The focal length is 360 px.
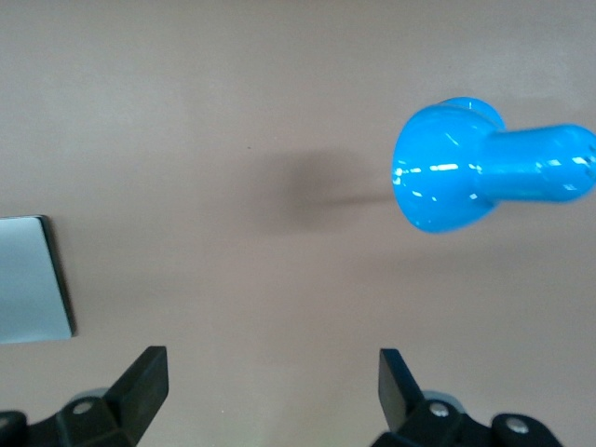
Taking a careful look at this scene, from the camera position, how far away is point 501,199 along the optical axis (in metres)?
0.275

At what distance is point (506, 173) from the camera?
25.8 centimetres

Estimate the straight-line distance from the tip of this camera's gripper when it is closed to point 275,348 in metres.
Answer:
0.475

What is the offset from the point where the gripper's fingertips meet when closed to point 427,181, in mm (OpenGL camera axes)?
(118, 97, -139)

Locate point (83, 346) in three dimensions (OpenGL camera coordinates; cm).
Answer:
(-37.1, -20.8, -61.0)

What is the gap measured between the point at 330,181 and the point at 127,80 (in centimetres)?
32.7

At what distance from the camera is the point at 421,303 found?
59.4 cm

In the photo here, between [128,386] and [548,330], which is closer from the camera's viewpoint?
[128,386]

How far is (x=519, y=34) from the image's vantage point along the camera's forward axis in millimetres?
499

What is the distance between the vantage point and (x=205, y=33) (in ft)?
1.635

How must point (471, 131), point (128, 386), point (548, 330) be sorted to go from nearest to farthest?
1. point (128, 386)
2. point (471, 131)
3. point (548, 330)

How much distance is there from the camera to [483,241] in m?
0.570

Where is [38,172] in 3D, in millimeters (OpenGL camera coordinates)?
(-397, 79, -542)

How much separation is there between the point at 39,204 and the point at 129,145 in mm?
174

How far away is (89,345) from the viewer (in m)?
0.610

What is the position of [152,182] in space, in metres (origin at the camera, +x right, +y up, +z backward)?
(-0.225, 0.065, -0.546)

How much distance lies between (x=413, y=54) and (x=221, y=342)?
0.539 m

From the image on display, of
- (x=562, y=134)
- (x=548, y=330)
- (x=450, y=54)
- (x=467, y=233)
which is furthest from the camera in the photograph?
(x=548, y=330)

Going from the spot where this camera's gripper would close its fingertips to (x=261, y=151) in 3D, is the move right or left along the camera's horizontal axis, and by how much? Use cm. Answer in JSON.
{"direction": "left", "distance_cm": 4.7}

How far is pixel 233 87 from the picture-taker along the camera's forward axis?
1.689 feet

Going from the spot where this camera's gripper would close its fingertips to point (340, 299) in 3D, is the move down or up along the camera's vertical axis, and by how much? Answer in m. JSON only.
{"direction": "down", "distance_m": 0.062}

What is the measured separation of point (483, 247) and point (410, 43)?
329 millimetres

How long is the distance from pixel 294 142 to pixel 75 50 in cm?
33.3

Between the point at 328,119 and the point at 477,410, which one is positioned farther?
the point at 477,410

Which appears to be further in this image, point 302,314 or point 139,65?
point 302,314

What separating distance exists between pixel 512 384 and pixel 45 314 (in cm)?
80.8

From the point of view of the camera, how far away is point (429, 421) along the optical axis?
9.9cm
